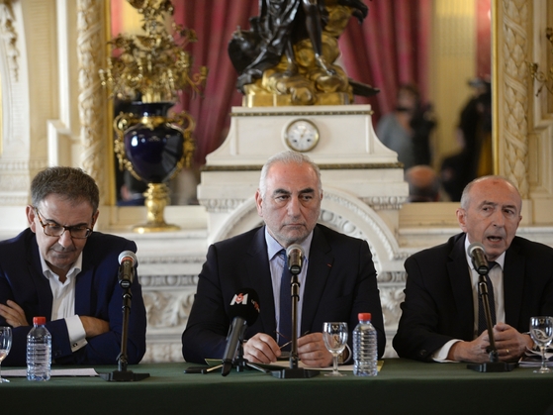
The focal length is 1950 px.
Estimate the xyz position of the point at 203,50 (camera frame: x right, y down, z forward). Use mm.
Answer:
(-540, -1161, 14415)

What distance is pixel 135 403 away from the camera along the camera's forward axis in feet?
18.2

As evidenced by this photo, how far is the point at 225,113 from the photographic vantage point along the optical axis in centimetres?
1435

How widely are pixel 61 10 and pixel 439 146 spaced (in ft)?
9.54

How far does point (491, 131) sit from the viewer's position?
1419cm

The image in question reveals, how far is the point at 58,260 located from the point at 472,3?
7736 mm

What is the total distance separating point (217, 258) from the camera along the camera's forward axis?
743 centimetres

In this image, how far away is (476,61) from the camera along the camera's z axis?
14202mm

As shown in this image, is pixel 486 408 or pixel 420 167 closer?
pixel 486 408

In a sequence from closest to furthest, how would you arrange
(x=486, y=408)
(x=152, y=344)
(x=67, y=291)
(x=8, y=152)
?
(x=486, y=408), (x=67, y=291), (x=152, y=344), (x=8, y=152)

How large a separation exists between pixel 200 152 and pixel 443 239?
2589mm

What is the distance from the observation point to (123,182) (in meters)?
14.4

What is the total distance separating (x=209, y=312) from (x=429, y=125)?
284 inches

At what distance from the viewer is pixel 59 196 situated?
6.87 metres

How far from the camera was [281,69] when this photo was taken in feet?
43.0

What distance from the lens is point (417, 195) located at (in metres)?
14.2

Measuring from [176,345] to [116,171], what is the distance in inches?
107

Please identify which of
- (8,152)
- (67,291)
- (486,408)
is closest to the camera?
(486,408)

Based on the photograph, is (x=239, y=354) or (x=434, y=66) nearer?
(x=239, y=354)

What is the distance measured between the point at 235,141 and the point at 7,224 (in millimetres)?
2078

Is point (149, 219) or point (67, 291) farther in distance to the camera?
point (149, 219)

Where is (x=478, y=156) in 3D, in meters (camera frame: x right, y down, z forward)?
(1.47, -0.37, 14.25)

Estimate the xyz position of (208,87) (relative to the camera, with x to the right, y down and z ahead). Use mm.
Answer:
(-504, -883, 14408)
